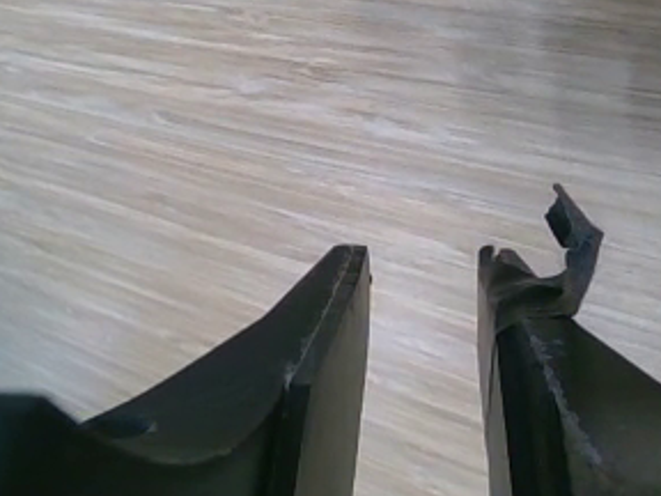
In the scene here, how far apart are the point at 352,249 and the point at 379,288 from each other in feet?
0.297

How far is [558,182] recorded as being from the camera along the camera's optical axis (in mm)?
168

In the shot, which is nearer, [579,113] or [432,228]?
[579,113]

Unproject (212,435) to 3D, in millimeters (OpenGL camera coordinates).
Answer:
(-9, -14, -72)

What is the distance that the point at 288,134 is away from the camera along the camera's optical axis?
20.9cm

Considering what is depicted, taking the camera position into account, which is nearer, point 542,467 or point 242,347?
point 542,467

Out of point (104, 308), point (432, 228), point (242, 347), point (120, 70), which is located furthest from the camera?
point (104, 308)

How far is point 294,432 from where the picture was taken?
0.077 meters

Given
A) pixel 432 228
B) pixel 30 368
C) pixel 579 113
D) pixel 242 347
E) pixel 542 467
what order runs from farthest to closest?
pixel 30 368 → pixel 432 228 → pixel 579 113 → pixel 242 347 → pixel 542 467

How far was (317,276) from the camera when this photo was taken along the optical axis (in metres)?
0.125

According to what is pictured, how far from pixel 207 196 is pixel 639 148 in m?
0.133

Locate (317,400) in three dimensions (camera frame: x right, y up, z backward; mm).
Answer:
(-1, -14, -89)

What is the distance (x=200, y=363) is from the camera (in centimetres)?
9.6

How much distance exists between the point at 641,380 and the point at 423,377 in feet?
0.530

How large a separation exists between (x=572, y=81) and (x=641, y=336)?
62mm

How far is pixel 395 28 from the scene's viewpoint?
166 mm

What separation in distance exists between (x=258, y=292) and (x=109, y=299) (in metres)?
0.097

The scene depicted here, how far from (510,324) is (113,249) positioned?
0.745ft

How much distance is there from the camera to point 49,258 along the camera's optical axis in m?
0.355

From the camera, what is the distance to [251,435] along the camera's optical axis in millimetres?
72

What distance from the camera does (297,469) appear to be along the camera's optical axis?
78mm

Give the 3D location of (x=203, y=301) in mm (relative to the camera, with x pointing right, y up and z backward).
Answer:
(-40, -17, -300)
